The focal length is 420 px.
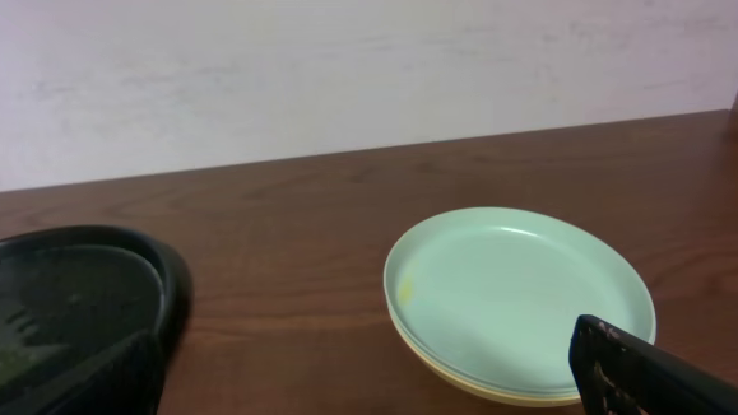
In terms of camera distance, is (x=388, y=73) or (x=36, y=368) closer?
(x=36, y=368)

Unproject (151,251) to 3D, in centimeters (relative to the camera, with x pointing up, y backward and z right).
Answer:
(-4.5, -41.1, -22.2)

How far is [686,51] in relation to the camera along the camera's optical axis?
22.80 inches

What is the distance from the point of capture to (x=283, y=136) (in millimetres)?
598

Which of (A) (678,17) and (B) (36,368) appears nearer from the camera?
(B) (36,368)

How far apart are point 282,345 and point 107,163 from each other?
1.529 ft

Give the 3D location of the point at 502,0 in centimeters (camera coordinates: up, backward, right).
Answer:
(26.3, -52.9, 17.0)

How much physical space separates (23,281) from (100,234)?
8.1 centimetres

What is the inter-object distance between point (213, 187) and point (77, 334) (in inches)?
10.31

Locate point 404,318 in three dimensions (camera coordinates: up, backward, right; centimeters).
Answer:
(-8.2, -30.5, 2.6)

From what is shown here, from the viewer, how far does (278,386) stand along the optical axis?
0.282 metres

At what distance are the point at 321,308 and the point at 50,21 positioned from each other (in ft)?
1.651

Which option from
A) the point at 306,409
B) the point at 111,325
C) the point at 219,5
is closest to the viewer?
the point at 306,409

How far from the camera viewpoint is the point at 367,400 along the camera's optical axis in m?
0.267

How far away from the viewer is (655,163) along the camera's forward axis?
1.657 feet

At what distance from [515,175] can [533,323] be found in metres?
0.249

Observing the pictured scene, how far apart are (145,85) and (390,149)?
34.8cm

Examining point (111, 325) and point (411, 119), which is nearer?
point (111, 325)

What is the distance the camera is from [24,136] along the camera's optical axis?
57.2cm

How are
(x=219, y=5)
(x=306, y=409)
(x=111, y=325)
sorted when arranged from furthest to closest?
(x=219, y=5)
(x=111, y=325)
(x=306, y=409)

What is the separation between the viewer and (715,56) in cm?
58.6

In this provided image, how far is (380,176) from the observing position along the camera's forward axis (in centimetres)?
54.1

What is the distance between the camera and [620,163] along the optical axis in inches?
20.21
